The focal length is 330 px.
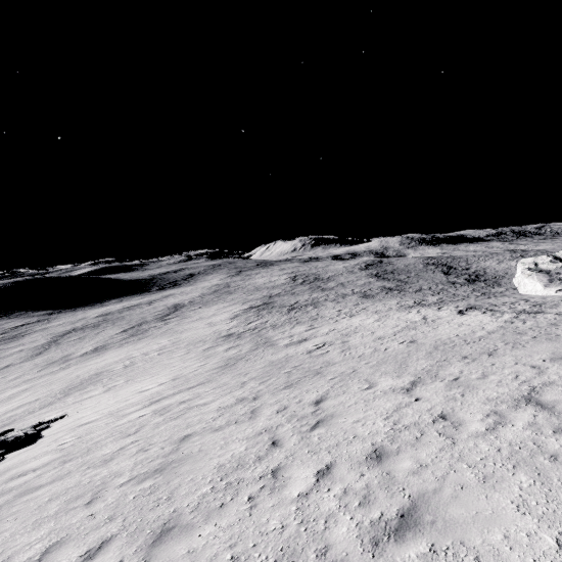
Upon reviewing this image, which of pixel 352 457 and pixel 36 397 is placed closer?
pixel 352 457

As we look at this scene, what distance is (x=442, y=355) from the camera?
13291 mm

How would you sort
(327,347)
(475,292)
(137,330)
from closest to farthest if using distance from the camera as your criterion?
(327,347)
(475,292)
(137,330)

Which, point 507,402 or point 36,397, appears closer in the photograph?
point 507,402

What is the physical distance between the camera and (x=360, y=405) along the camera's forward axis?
951 centimetres

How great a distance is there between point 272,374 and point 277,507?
391 inches

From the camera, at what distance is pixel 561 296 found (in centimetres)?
2923

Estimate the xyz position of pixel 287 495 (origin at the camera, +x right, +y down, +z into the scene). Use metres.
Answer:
(0.14, 3.88, 6.03)

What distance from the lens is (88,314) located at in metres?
77.0

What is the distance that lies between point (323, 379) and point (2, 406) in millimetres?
32174

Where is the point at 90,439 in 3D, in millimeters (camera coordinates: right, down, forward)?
(-6725, 5648, 12130)

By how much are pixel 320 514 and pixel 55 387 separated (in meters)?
34.3

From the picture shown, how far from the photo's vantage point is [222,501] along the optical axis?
6.31m

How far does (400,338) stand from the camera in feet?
61.0

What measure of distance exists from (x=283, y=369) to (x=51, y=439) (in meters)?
9.87

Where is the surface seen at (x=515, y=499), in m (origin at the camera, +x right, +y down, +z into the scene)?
(3.41, 3.17, 4.67)

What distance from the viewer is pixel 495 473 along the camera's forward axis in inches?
209

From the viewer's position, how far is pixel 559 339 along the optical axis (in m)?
12.4

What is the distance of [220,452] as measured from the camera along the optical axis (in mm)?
8420

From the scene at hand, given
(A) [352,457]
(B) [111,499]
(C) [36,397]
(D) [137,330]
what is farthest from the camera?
(D) [137,330]

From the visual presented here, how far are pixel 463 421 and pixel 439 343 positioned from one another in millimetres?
8904

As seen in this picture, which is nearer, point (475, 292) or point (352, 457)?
point (352, 457)

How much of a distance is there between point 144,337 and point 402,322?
36.1 meters
